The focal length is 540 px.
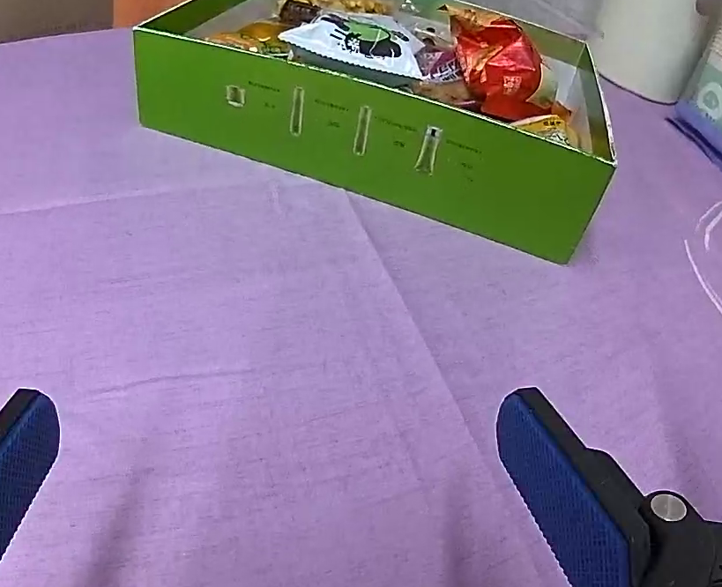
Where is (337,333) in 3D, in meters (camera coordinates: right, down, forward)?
(-0.010, 0.017, 0.235)

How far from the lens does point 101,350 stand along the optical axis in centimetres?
20.5

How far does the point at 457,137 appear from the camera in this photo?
0.258 metres

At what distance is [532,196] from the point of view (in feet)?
0.879

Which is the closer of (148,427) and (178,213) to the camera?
(148,427)

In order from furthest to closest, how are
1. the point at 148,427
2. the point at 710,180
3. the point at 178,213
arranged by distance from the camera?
the point at 710,180 > the point at 178,213 > the point at 148,427

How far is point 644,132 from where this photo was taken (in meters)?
0.448

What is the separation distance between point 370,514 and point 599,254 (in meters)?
0.212

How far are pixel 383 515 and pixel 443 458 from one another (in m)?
0.034

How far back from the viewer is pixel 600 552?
0.243 ft

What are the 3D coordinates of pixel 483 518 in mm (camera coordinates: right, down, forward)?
(48, 84, 188)

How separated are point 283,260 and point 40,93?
247 mm

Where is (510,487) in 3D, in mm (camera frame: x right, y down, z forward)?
(60, 76, 198)

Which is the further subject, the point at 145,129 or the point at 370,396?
the point at 145,129

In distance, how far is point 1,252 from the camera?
0.740 feet

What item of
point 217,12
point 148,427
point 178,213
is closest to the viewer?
point 148,427

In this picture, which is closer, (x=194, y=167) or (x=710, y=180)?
(x=194, y=167)

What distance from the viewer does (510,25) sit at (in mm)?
312

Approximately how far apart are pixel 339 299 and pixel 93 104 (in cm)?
23.3

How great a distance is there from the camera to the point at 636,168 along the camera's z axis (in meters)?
0.394

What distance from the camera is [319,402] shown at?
0.211 meters

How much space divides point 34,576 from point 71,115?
29.5 centimetres

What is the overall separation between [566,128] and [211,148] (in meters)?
0.218
